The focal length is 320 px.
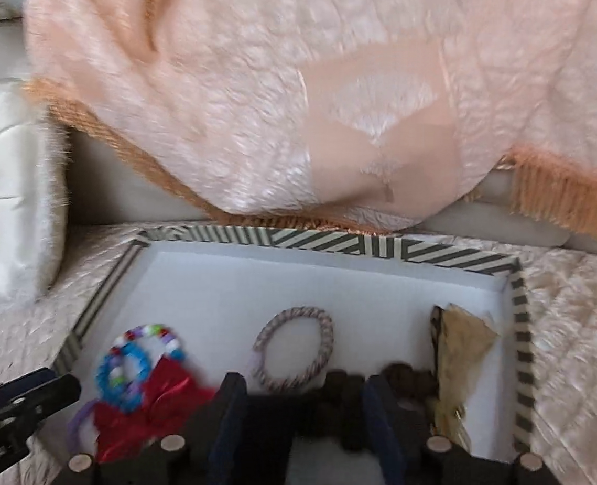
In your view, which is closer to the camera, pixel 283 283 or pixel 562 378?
pixel 562 378

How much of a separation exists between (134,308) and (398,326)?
231 millimetres

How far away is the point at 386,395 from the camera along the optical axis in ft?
0.303

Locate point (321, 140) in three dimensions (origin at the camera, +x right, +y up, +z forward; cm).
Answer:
(1.5, 6.9, 20.8)

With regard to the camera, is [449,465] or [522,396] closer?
[449,465]

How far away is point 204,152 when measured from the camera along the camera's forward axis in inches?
9.31

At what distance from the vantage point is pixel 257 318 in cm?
22.8

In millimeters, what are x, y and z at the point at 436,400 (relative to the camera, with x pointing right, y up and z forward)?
(69, -75, 133)

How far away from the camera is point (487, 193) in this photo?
0.200 meters

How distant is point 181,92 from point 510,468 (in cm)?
31.7

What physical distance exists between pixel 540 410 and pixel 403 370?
0.314 feet

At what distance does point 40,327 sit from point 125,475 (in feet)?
1.252

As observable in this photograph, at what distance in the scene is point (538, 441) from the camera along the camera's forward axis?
11.9 centimetres

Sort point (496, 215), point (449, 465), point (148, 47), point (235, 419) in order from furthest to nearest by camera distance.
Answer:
point (148, 47) > point (496, 215) > point (235, 419) > point (449, 465)

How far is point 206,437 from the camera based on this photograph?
0.235 feet

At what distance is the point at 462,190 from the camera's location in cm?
19.3

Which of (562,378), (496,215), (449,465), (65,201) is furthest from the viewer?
(65,201)

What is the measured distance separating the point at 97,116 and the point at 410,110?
1.066 feet

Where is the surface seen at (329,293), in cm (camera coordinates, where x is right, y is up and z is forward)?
(2.2, -3.6, 22.9)

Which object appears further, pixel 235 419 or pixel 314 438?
pixel 314 438

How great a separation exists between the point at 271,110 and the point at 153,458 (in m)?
0.227

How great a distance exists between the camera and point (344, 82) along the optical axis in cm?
19.3

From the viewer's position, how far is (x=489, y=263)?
18.5 centimetres
